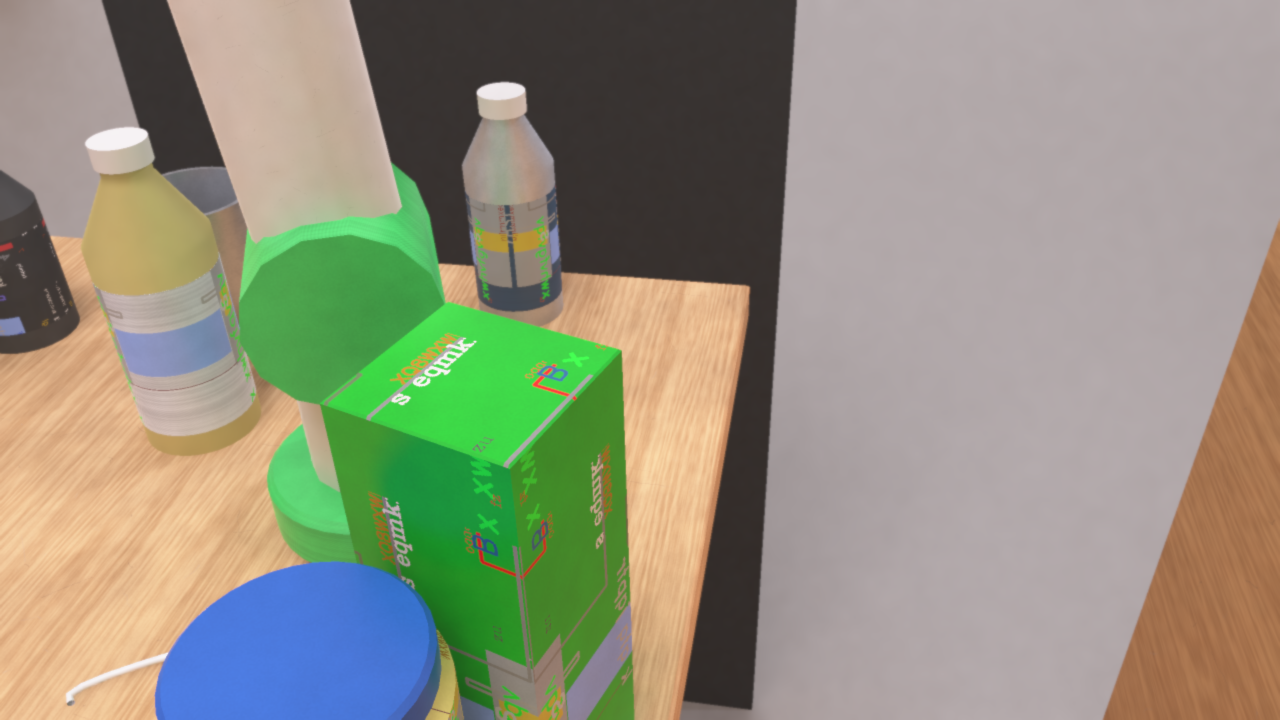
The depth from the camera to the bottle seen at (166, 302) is 57.7 cm.
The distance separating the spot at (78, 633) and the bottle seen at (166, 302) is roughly 17.4 cm.
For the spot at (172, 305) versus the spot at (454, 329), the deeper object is the spot at (172, 305).
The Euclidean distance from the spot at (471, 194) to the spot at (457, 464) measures 40.7 cm.
